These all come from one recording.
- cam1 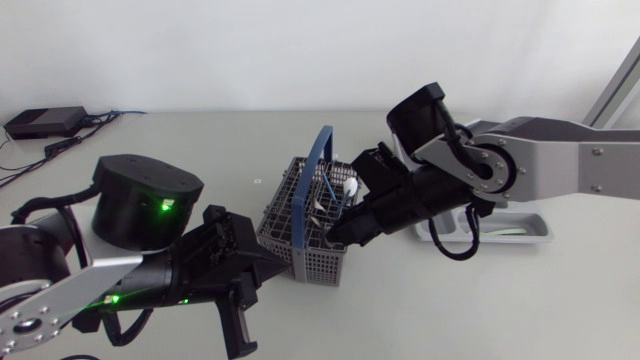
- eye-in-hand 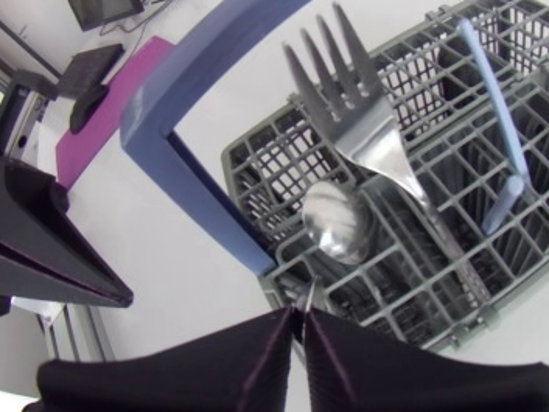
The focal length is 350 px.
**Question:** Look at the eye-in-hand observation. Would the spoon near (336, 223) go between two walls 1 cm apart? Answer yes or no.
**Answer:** No

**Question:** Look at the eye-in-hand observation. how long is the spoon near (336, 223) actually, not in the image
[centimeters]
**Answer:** 3.3

